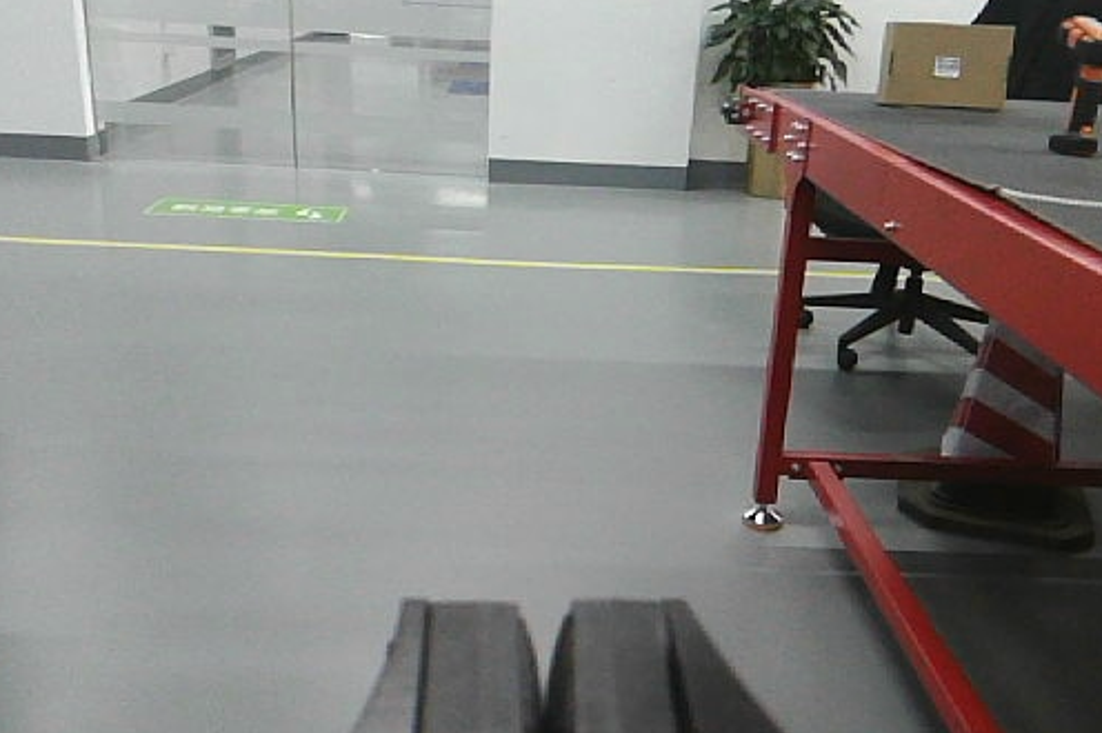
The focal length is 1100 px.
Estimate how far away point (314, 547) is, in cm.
195.7
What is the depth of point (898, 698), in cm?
164.8
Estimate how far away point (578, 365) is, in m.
2.911
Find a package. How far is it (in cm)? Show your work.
Position in the image: (936, 63)
Endpoints: (882, 60), (1006, 68)
Size in the image = sqrt((1006 - 882)^2 + (68 - 60)^2) = 124 px
Real size ≈ 24.0 cm
Distance = focal length * real size / size in the image = 1100 * 24.0 / 124 = 212.9 cm
